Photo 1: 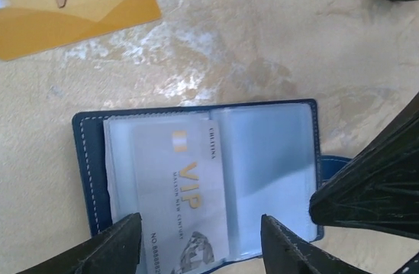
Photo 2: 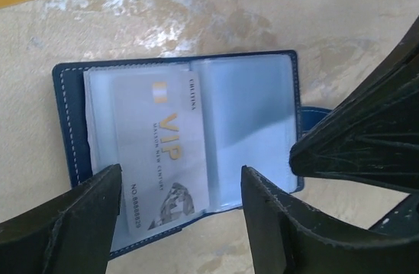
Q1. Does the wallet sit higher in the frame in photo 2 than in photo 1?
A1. yes

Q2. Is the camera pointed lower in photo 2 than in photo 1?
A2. yes

